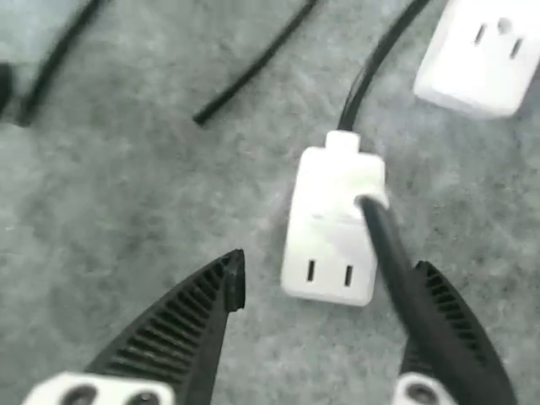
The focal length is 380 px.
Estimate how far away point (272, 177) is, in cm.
14.2
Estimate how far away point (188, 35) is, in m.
0.144
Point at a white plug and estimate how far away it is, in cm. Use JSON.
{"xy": [329, 266], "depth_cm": 12.0}
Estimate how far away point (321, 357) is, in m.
0.142
